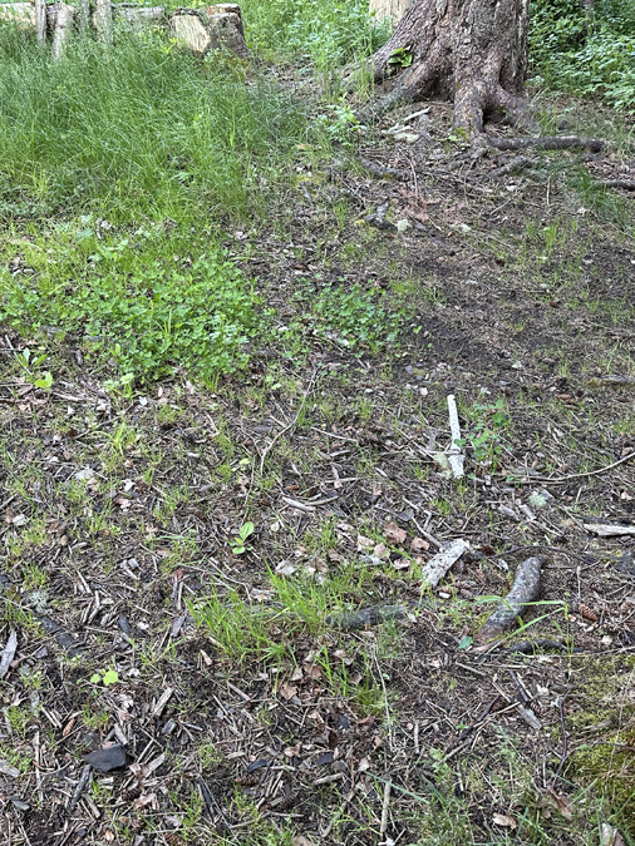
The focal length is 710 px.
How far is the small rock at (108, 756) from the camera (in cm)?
250.2
